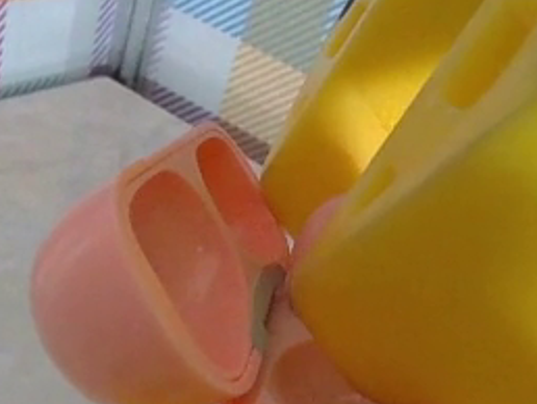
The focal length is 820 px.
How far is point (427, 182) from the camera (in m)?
0.056
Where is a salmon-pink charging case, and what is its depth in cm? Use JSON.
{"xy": [207, 232], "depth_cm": 8.3}
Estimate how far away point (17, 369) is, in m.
0.468
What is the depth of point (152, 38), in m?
0.888
